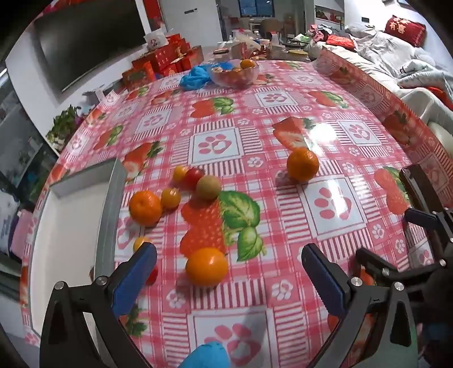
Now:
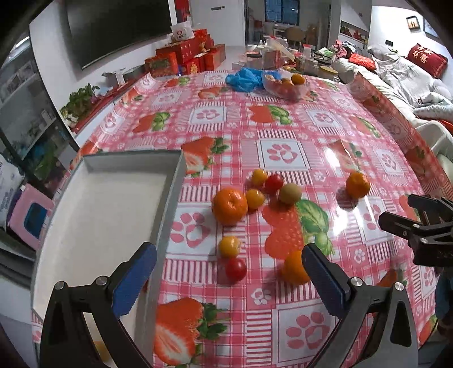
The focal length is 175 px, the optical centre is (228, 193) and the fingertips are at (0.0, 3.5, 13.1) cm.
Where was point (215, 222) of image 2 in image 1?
[139, 225]
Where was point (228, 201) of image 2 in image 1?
[138, 203]
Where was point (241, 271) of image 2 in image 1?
[152, 273]
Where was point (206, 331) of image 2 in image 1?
[132, 328]
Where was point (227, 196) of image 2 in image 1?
[139, 198]
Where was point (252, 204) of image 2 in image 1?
[168, 203]
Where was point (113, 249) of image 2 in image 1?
[77, 259]
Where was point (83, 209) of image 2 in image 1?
[58, 229]
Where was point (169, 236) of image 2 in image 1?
[104, 241]
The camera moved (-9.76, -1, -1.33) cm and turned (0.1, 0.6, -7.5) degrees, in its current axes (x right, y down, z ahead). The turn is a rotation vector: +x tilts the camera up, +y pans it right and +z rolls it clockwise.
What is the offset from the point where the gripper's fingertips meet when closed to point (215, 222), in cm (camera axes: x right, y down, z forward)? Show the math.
In image 1: (139, 225)
Lens distortion: too large to triangulate
Depth ≈ 20.1 cm
Right of the camera = (x - centre x) · depth / focal length = (215 - 228) · 20.1 / 175 = -1.5 cm
Down from the camera = (y - centre y) · depth / focal length = (222 - 193) · 20.1 / 175 = 3.3 cm
Offset = (right, down, depth) - fingertips = (-1.5, 3.3, 20.1) - (0.0, 3.5, 13.1) = (-1.5, -0.2, 7.0) cm
Between the fingers? no
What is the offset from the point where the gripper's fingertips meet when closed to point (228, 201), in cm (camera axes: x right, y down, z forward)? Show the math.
In image 1: (138, 203)
Lens distortion: too large to triangulate
Depth ≈ 18.0 cm
Right of the camera = (x - centre x) · depth / focal length = (228 - 228) · 18.0 / 175 = 0.0 cm
Down from the camera = (y - centre y) · depth / focal length = (201 - 193) · 18.0 / 175 = 0.8 cm
Offset = (right, down, depth) - fingertips = (0.0, 0.8, 18.0) - (0.0, 3.5, 13.1) = (0.0, -2.7, 4.9) cm
Between the fingers? no
